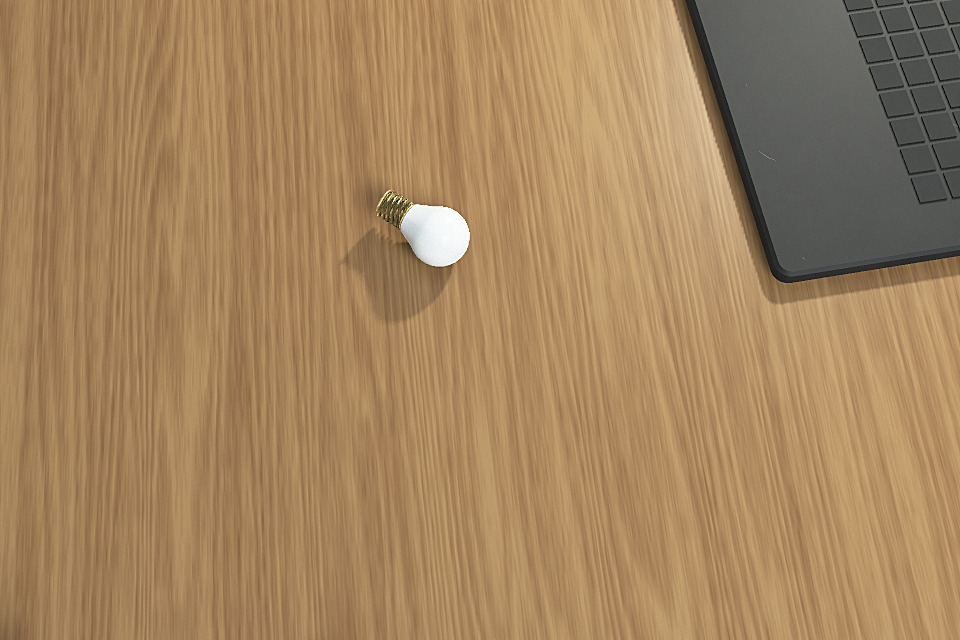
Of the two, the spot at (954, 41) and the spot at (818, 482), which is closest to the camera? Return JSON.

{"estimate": "spot at (818, 482)"}

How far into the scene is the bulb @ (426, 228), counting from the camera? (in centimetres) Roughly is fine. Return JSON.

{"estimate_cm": 70}

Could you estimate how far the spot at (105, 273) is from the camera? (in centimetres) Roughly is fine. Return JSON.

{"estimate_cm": 72}

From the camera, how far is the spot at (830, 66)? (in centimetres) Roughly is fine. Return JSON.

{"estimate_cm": 77}

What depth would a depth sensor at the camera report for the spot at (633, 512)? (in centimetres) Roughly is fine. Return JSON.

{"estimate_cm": 67}

